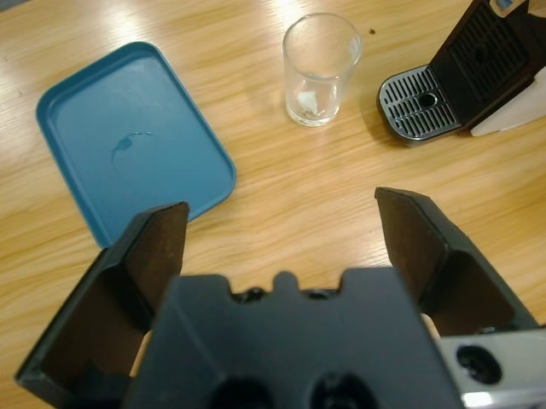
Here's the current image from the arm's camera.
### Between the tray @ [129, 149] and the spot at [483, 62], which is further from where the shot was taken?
The tray @ [129, 149].

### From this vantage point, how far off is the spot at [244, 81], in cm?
31.5 centimeters.

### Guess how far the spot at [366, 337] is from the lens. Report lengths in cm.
4.5 centimeters.

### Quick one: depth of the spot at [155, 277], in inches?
3.5 inches.

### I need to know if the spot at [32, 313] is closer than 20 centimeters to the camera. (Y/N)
N.

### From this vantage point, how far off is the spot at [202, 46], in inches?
12.8 inches.

